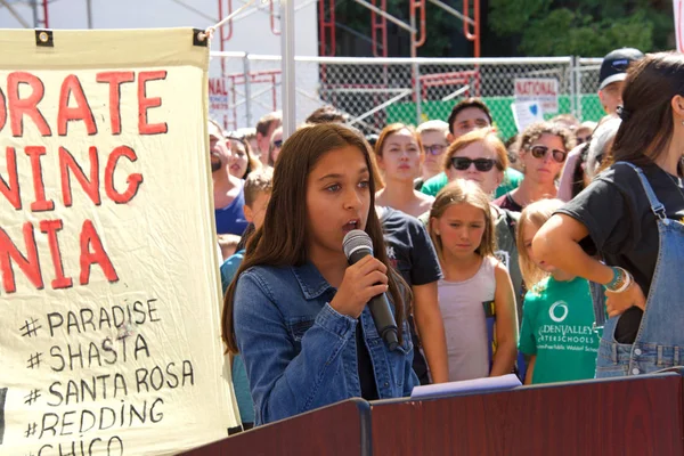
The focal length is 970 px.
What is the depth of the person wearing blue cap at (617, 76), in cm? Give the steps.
Edge pixels: (635, 48), (605, 112)
Physical span ≈ 37.8 cm
Apparent span = sqrt((635 - 605)^2 + (112 - 48)^2) = 71 px
Depth = focal length * physical span / apparent span = 970 * 37.8 / 71 = 516.4 cm
